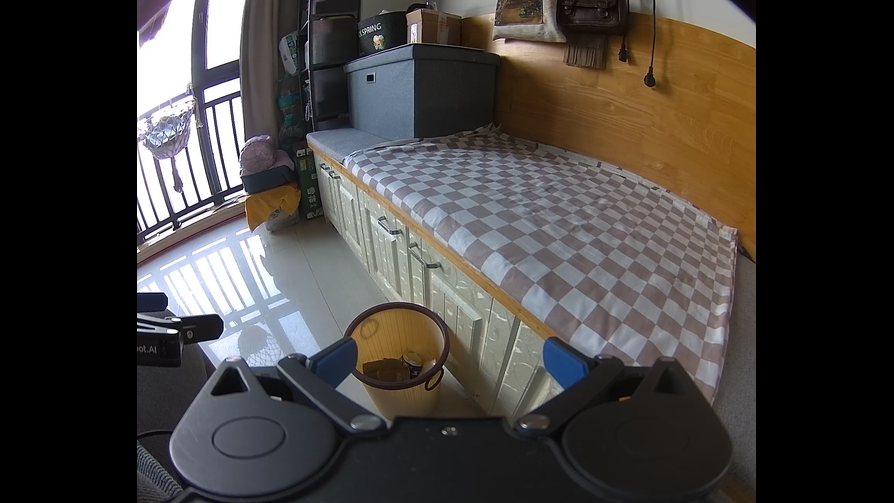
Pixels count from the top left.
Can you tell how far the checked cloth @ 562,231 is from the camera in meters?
0.463

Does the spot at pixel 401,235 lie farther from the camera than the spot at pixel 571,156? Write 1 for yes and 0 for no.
0

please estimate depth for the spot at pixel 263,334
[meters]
0.914

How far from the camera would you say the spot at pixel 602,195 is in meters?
0.616

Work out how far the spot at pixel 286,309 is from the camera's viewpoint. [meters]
1.027

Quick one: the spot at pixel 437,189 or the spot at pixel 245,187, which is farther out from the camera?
spot at pixel 245,187

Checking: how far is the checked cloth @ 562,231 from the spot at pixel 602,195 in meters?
0.259

